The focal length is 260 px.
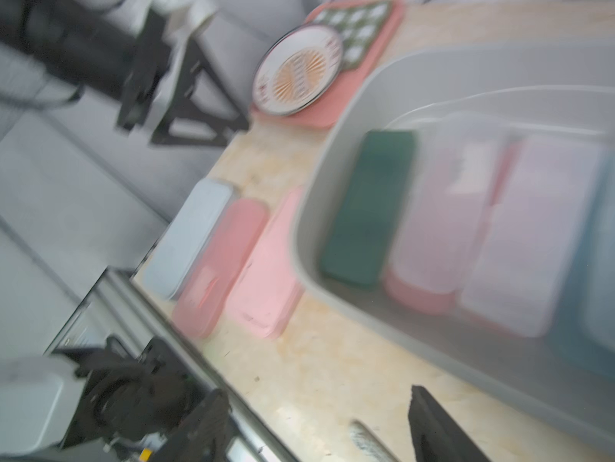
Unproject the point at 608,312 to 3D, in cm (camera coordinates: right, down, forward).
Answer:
(24.8, 6.2, 19.6)

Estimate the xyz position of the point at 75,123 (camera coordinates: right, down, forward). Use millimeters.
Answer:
(-377, -163, 449)

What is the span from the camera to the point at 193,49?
0.216 meters

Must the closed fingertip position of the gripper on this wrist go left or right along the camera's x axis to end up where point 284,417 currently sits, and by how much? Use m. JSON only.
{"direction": "left", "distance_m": 0.032}

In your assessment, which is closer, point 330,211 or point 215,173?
point 330,211

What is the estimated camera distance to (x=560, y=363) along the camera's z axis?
0.215 m

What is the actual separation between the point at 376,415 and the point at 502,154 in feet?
0.968

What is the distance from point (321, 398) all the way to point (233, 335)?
145 mm

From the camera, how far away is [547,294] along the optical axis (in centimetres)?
21.2

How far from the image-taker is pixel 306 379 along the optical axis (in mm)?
304

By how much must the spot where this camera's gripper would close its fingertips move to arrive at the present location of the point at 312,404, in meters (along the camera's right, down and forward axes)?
(0.001, 0.132, 0.198)

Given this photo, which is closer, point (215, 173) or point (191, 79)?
point (191, 79)

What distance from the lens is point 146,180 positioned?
0.528m

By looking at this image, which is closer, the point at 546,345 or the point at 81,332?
the point at 546,345

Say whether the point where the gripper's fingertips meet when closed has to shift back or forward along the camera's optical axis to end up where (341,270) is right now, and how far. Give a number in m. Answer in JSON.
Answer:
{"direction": "forward", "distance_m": 0.191}

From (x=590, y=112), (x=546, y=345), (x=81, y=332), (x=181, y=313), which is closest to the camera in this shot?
(x=546, y=345)

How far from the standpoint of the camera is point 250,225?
40.5cm

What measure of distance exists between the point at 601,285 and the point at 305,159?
1.242 feet

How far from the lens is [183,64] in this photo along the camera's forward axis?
218 millimetres

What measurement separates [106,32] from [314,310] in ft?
1.033

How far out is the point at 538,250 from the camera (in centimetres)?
22.4

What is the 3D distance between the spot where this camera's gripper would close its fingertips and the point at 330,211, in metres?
0.228

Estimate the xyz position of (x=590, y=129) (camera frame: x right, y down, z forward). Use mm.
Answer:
(304, -102, 265)

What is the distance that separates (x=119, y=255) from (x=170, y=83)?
0.429 meters

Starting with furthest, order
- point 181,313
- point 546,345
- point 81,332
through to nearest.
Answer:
point 81,332 > point 181,313 > point 546,345

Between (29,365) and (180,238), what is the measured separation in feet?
0.865

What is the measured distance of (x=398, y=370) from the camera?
27.2cm
